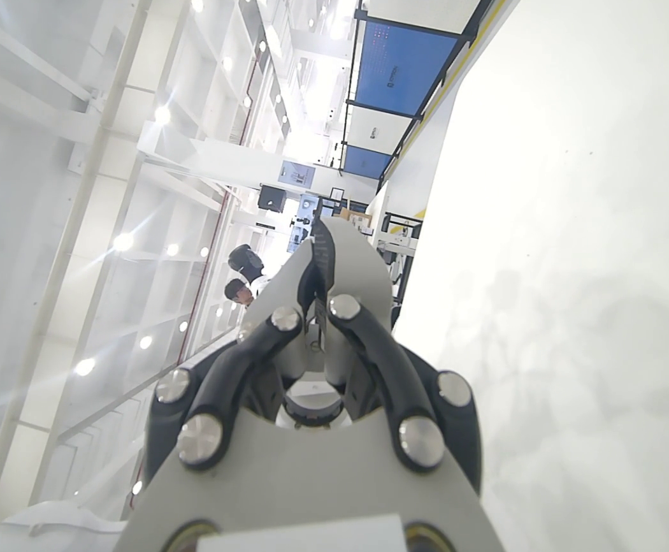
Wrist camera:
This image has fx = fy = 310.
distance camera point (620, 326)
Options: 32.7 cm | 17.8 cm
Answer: 17.8 cm
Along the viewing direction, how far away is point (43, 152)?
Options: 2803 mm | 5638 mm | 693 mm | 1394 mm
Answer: 2803 mm
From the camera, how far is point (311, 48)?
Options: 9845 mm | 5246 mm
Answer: 5246 mm
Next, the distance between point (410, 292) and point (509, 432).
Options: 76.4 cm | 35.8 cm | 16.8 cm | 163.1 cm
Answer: 35.8 cm
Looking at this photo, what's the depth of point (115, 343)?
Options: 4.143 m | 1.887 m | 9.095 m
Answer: 4.143 m
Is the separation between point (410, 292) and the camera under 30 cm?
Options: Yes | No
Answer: No
